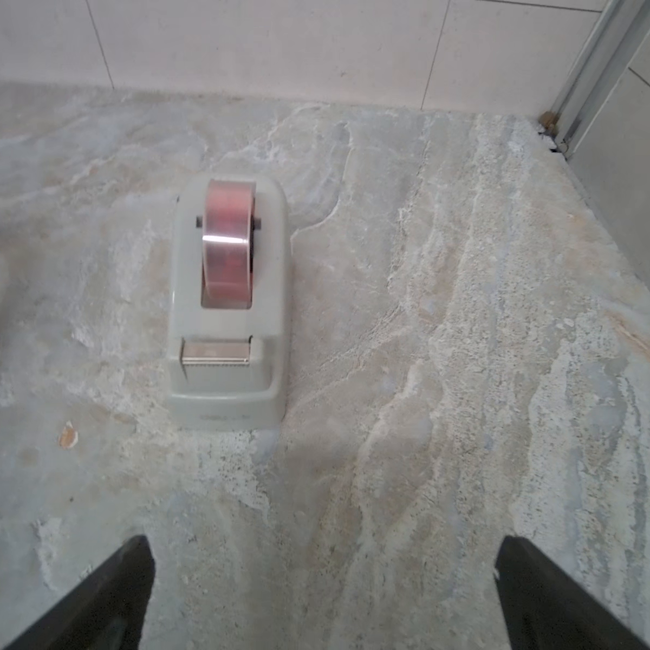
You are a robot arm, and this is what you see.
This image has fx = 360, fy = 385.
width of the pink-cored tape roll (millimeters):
21
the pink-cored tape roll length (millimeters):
55
